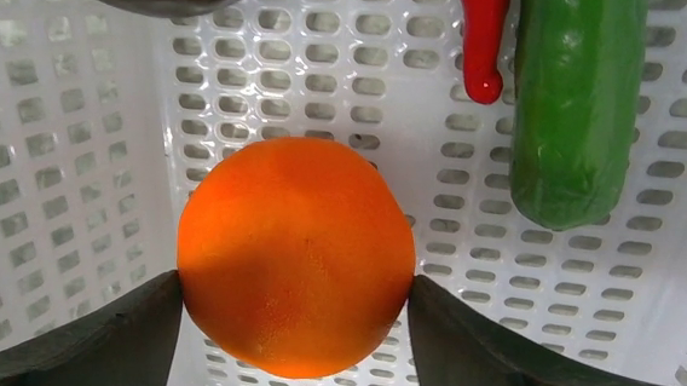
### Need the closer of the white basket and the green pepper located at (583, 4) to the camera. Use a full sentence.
In the depth comparison of the white basket and the green pepper located at (583, 4), the closer one is the green pepper.

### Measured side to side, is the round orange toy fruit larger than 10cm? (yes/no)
No

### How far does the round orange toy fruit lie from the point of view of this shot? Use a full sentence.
Measured from the camera, the round orange toy fruit is 12.4cm away.

